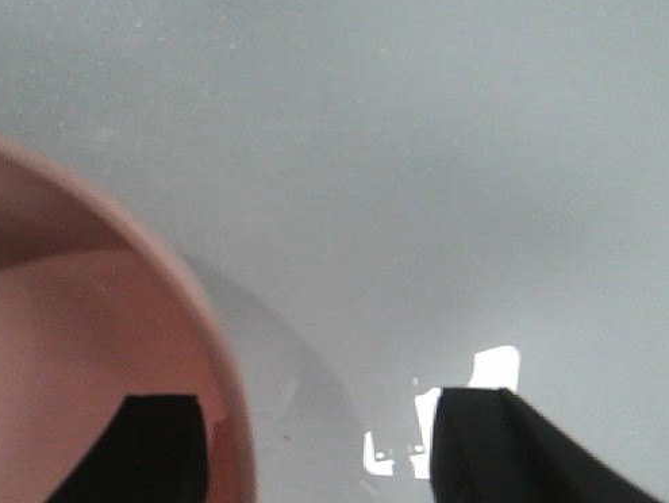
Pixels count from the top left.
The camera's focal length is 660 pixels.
From the viewpoint of this photo, the spot at pixel <53, 62> is 0.15 m away.
The spot at pixel <554, 122> lies at a distance from the spot at pixel <53, 62> of about 0.12 m.
The spot at pixel <662, 268> lies at roughly 0.16 m from the camera.
